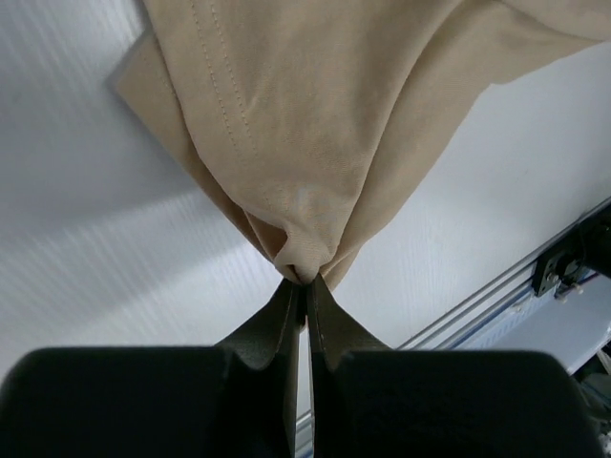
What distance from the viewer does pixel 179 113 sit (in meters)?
0.14

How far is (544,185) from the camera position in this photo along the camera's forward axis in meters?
0.34

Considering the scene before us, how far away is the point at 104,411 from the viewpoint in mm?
30

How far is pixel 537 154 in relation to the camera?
30.6cm

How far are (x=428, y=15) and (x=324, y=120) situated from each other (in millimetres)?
67

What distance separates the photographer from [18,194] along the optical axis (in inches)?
5.37

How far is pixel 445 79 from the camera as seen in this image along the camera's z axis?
0.656 feet

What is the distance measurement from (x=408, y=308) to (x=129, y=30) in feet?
0.93

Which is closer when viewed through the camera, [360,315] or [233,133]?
[233,133]

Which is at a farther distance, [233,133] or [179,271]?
[179,271]

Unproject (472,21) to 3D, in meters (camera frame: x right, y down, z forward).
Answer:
(0.082, -0.107, 0.185)

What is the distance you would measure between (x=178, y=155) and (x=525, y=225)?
0.34 metres

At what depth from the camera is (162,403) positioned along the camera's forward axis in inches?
1.20

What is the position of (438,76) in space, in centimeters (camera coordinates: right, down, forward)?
(6.9, -8.3, 19.6)

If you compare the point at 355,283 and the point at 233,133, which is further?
the point at 355,283

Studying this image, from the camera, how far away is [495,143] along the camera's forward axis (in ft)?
0.88

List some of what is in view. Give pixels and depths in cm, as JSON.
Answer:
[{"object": "cloth", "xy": [315, 125], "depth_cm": 17.3}]

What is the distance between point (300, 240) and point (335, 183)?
0.05 m
